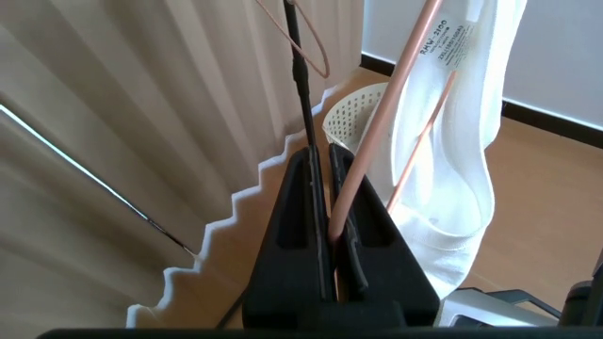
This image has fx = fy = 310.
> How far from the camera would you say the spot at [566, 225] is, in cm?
Roughly 116.3 centimeters
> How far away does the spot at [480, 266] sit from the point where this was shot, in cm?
Roughly 113.0 centimeters
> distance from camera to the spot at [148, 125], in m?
Roughly 0.823 meters
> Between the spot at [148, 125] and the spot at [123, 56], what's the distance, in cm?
Roughly 19.7 centimeters
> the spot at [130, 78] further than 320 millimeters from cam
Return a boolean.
True
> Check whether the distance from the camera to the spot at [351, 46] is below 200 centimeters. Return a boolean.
True
